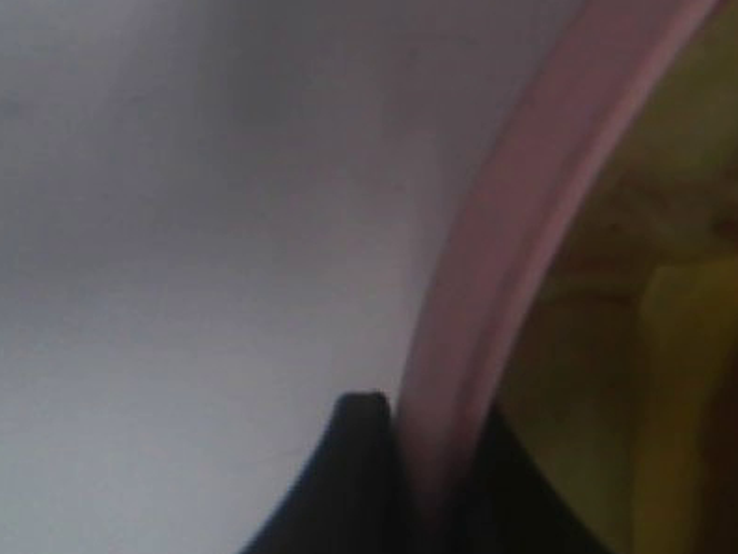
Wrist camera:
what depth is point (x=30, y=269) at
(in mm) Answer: approx. 162mm
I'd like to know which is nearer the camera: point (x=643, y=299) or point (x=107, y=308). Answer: point (x=643, y=299)
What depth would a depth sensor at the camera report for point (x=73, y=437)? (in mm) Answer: approx. 178mm
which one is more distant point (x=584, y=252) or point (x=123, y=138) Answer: point (x=123, y=138)
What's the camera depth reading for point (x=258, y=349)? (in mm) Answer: approx. 184mm
